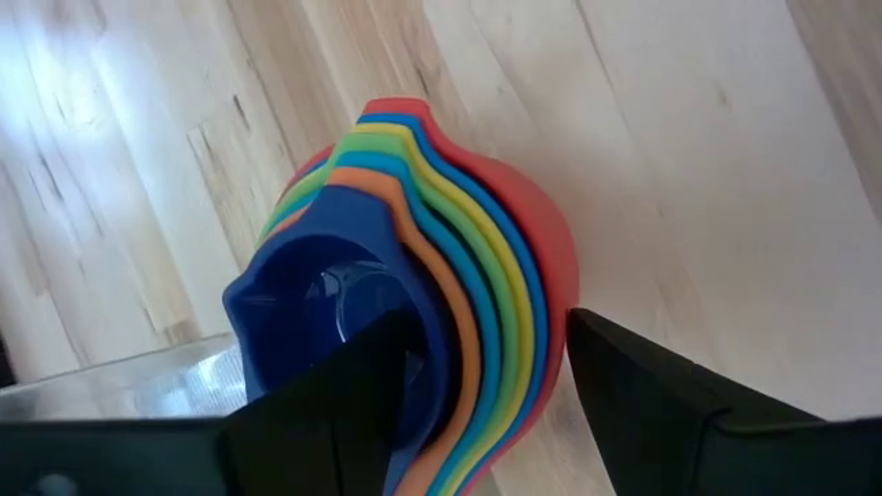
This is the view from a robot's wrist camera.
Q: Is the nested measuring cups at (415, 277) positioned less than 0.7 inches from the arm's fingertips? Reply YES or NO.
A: NO.
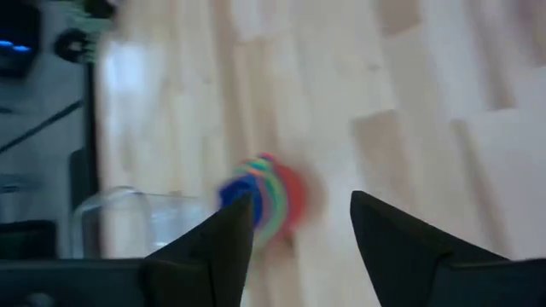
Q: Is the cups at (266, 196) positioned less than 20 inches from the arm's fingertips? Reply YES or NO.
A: YES.
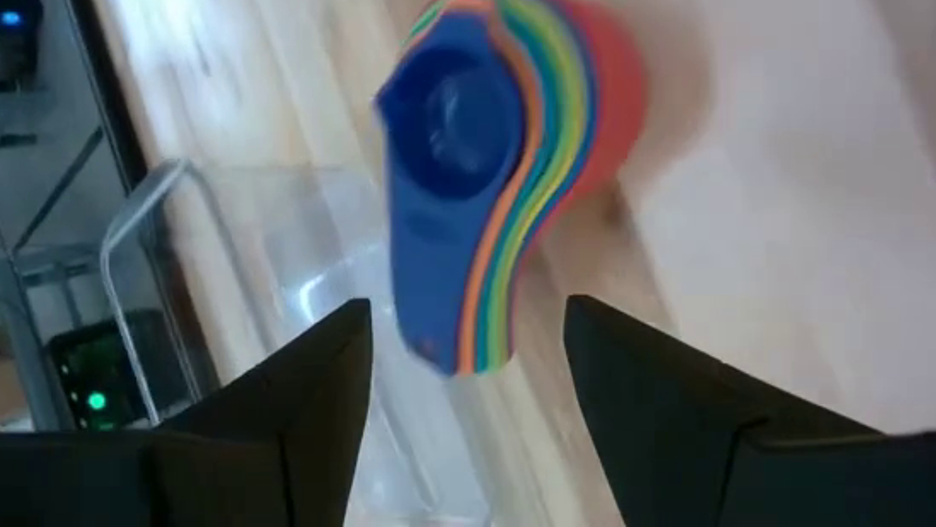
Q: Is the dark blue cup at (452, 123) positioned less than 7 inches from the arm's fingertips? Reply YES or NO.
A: YES.
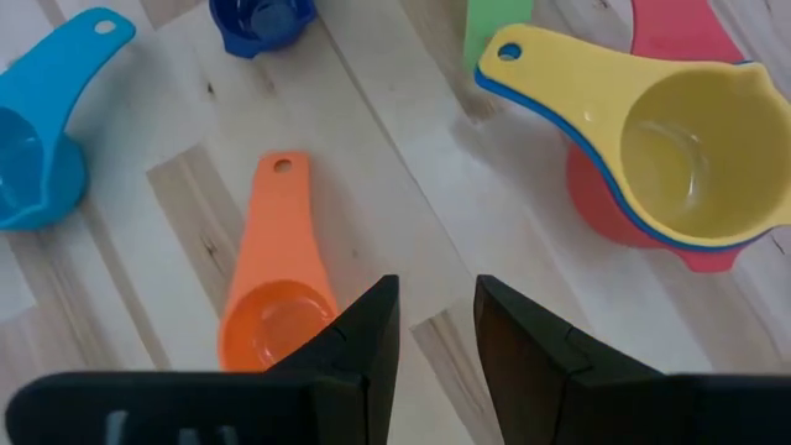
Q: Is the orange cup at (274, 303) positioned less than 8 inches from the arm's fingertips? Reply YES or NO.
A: YES.
